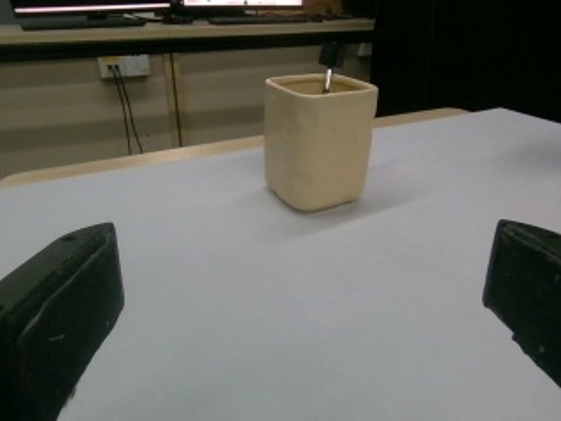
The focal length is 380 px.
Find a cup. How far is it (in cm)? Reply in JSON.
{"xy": [318, 121], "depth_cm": 30.5}
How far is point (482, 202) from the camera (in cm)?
37.6
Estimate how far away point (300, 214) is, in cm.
35.3
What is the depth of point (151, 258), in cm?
29.6
